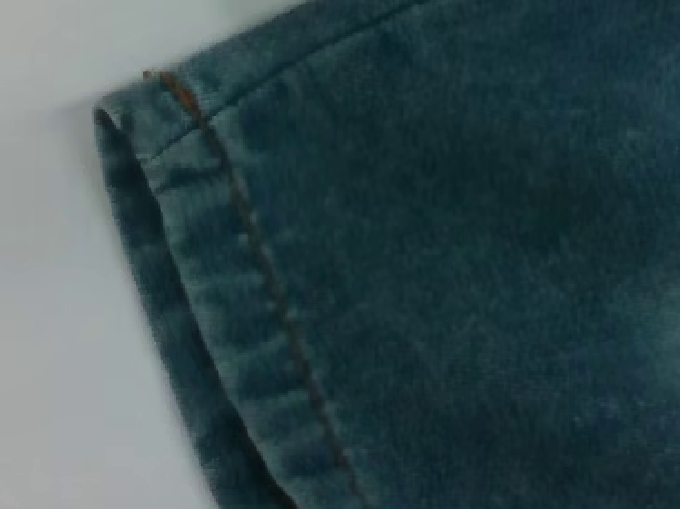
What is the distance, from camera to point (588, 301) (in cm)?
23.8

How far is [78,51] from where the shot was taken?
24.4cm

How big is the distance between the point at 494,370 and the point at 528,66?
6.7 centimetres

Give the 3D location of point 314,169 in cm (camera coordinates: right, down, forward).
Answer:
(-0.6, -1.9, 24.0)

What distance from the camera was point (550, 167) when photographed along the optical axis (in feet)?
0.78

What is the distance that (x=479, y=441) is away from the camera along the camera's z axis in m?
0.23

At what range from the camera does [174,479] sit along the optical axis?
0.773 ft

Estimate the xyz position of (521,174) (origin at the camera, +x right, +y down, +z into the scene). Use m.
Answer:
(0.039, -0.017, 0.239)

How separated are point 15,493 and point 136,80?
92 mm

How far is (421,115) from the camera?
0.788ft

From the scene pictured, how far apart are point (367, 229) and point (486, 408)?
0.149 ft

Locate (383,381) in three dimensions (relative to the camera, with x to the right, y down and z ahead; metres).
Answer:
(0.009, 0.027, 0.236)

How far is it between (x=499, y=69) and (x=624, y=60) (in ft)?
0.09

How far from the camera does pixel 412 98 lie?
0.789 ft

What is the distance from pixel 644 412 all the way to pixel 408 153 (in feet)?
0.24

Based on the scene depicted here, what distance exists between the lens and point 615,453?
233 mm

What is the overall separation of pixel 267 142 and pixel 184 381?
0.06 meters

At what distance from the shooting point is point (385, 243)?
23.9 centimetres
